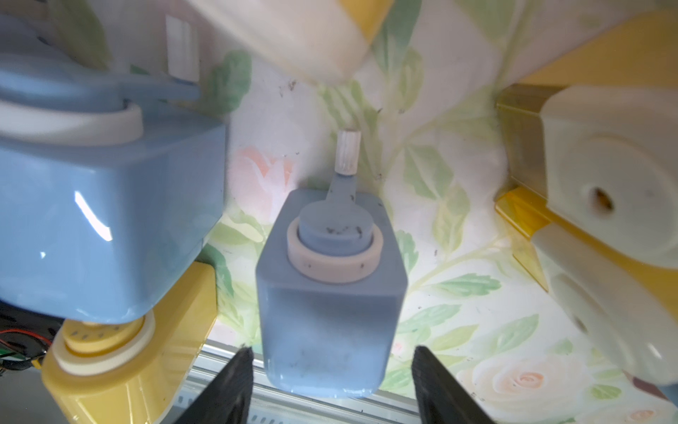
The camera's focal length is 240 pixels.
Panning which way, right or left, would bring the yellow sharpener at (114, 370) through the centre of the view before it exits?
Left.
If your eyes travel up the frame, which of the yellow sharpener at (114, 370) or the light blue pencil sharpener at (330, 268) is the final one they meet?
The light blue pencil sharpener.
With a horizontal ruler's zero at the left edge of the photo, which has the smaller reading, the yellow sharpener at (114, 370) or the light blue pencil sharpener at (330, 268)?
The yellow sharpener.
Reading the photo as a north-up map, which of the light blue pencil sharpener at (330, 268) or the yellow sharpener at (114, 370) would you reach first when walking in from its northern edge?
The light blue pencil sharpener.
